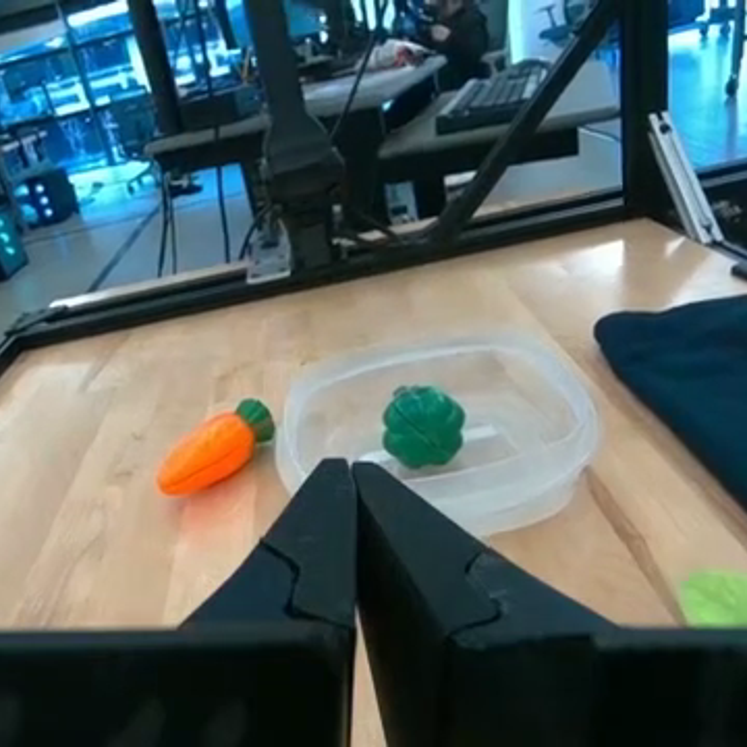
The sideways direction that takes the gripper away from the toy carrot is right.
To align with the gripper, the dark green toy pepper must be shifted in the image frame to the left.
